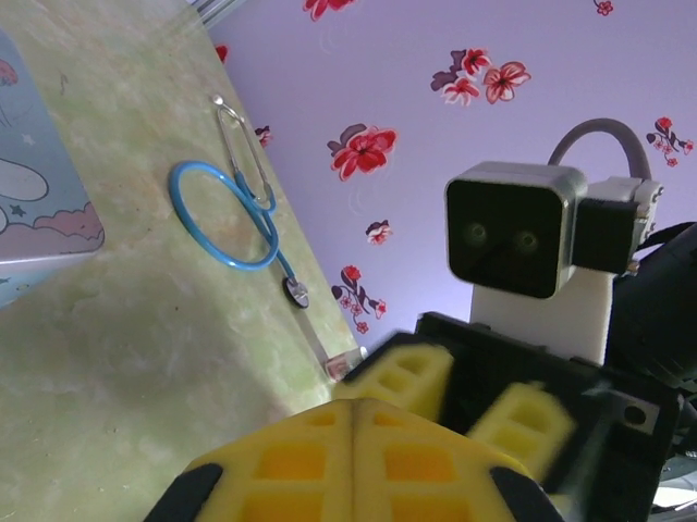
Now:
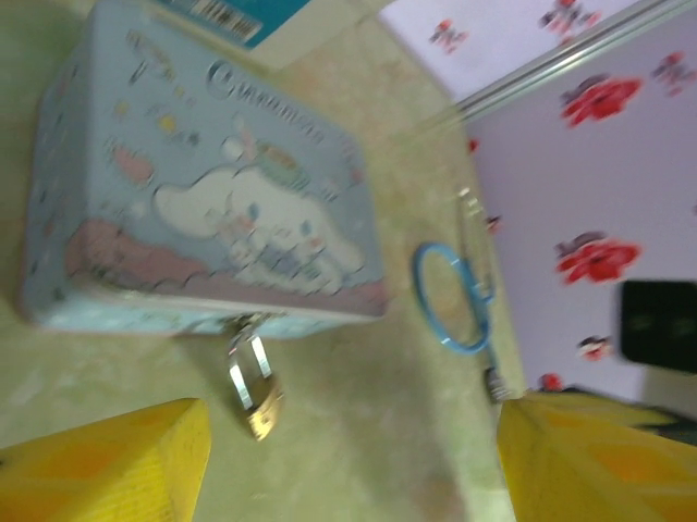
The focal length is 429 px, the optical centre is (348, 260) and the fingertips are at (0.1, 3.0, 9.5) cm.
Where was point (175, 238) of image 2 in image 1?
out of view
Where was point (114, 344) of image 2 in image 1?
out of view
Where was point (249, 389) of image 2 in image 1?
out of view
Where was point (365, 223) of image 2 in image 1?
[38, 138]
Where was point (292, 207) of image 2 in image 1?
out of view
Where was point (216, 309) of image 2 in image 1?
out of view
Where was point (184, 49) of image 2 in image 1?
out of view
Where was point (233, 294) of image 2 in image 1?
out of view
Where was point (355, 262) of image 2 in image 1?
[30, 190]
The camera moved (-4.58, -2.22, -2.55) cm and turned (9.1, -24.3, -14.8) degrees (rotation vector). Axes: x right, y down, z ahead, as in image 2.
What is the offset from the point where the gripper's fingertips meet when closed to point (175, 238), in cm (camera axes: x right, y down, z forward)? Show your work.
Match in image 1: out of view, so can't triangulate
Depth by eye ≈ 16.2 cm
Right of the camera = (x - centre x) · depth / focal length = (175 - 348) · 16.2 / 429 = -6.5 cm
Down from the camera = (y - centre y) · depth / focal length = (238 - 260) · 16.2 / 429 = -0.8 cm
Offset = (right, down, depth) - fingertips = (-6.5, -0.8, 16.2) - (0.1, 3.0, 9.5) = (-6.6, -3.8, 6.7) cm
Would the fingertips close on that exact spot? no
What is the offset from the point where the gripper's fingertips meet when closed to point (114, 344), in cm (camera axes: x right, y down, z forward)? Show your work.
Match in image 1: out of view, so can't triangulate
Depth by eye ≈ 20.4 cm
Right of the camera = (x - centre x) · depth / focal length = (114 - 348) · 20.4 / 429 = -11.1 cm
Down from the camera = (y - centre y) · depth / focal length = (344 - 260) · 20.4 / 429 = 4.0 cm
Offset = (right, down, depth) - fingertips = (-11.1, 4.0, 20.4) - (0.1, 3.0, 9.5) = (-11.2, 1.0, 10.9) cm
Would the fingertips close on that exact spot? no
